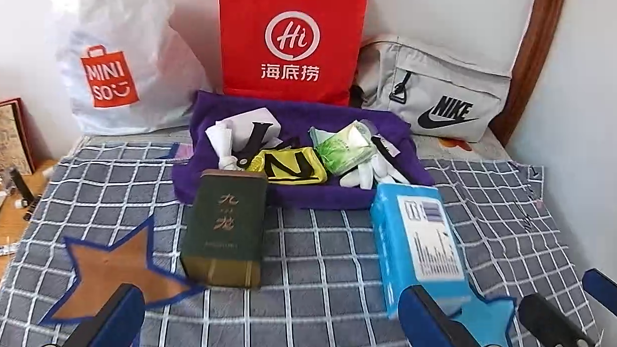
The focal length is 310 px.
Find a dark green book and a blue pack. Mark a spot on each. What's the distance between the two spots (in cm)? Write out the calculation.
Dark green book: pixel (222, 241), depth ≈ 29.0 cm
Blue pack: pixel (417, 248), depth ≈ 30.2 cm
Gap in the image plane ≈ 20.3 cm
Depth gap = 30.2 - 29.0 = 1.2 cm
Total distance = sqrt(gap in the image plane^2 + depth gap^2) = sqrt(20.3^2 + 1.2^2) = 20.3 cm
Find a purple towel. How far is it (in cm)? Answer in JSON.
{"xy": [297, 117], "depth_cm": 52.0}
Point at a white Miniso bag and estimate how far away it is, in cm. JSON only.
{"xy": [130, 74], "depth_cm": 37.9}
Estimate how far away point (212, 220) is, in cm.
30.7
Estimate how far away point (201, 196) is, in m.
0.329
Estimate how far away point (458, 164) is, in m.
0.498
